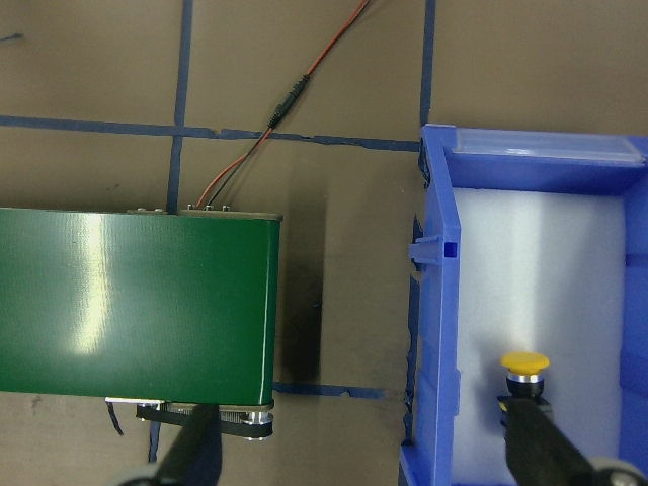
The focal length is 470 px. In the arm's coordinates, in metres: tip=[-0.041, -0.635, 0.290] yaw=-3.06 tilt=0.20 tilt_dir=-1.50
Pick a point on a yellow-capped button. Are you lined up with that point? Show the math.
Yellow-capped button: at (520, 363)
Going straight down, the gripper lands at: (340, 331)
Error right in the image: about 0.149 m
Error up in the image: about -0.026 m
Image right, in the arm's axes = (cos(yaw), sin(yaw)) = (cos(-3.06), sin(-3.06)) = (-0.997, -0.082)
Image up, in the arm's axes = (-sin(yaw), cos(yaw)) = (0.082, -0.997)
Move = error right * image right + error up * image up = 0.149 * (-0.997, -0.082) + (-0.026) * (0.082, -0.997) = (-0.151, 0.014) m
Target = tip + move = (-0.041, -0.635) + (-0.151, 0.014) = (-0.192, -0.621) m
Length of the move = sqrt((-0.151)^2 + 0.014^2) = 0.152 m
Lined up (within 0.02 m)? 0.152 >= 0.02, so no
